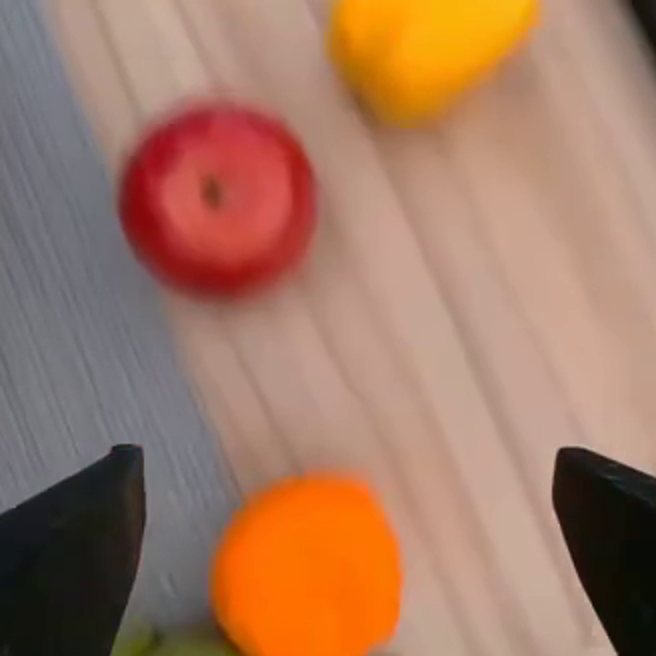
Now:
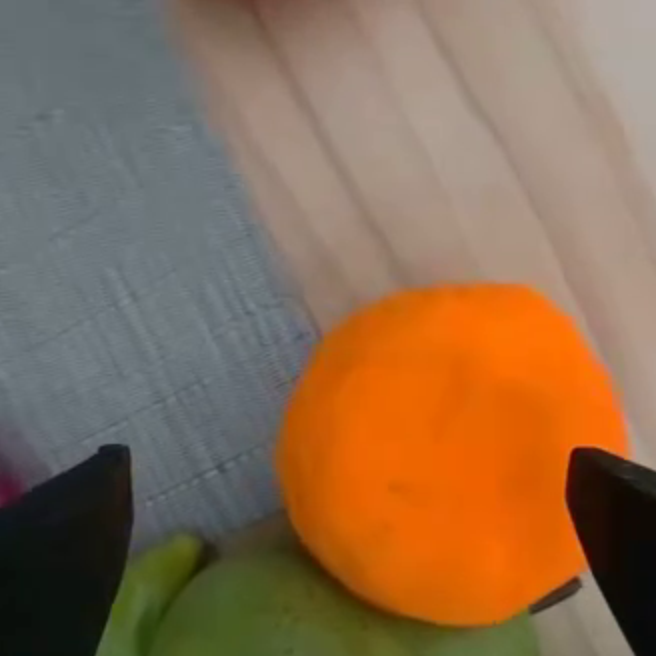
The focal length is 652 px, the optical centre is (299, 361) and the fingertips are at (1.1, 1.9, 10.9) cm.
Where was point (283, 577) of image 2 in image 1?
[209, 650]
